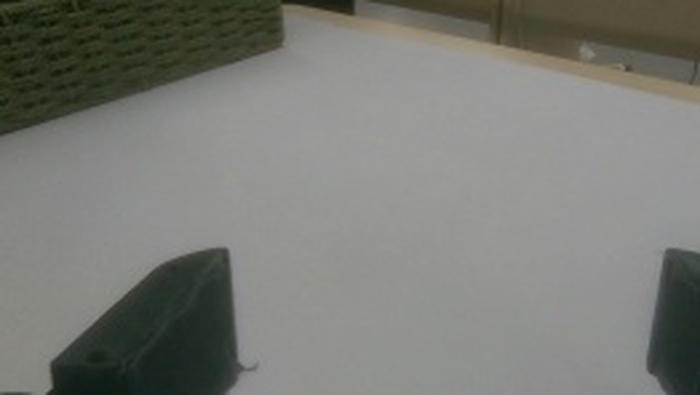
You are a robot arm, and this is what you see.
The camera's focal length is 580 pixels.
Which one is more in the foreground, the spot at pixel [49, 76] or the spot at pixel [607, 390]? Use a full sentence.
From the camera's viewpoint, the closer of the spot at pixel [49, 76] and the spot at pixel [607, 390] is the spot at pixel [607, 390].
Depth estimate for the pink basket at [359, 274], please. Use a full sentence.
I can't tell, because I don't see any pink basket.
